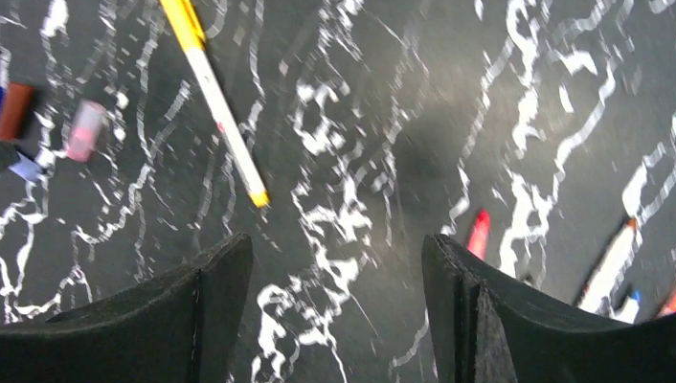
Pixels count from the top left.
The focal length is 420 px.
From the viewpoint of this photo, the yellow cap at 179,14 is 9.8 in away.
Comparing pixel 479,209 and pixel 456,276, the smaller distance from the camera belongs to pixel 456,276.
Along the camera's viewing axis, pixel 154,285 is 3.7 in out.
